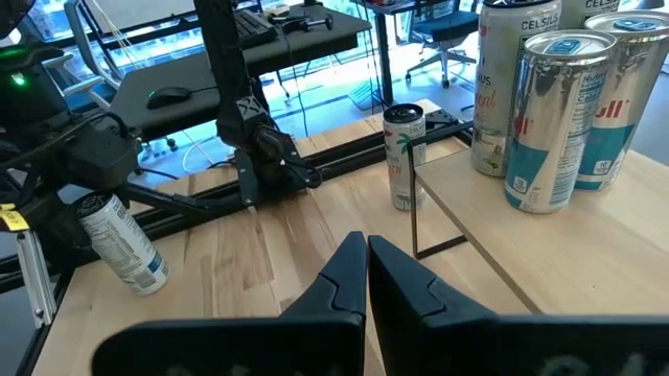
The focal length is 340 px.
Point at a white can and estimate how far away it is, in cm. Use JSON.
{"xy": [121, 244], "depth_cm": 42.9}
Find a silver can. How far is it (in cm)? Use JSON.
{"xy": [568, 53], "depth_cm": 21.8}
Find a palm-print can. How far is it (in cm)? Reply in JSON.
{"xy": [402, 116], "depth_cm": 45.4}
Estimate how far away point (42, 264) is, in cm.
50.2
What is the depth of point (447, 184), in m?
0.341
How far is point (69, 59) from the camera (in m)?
2.645
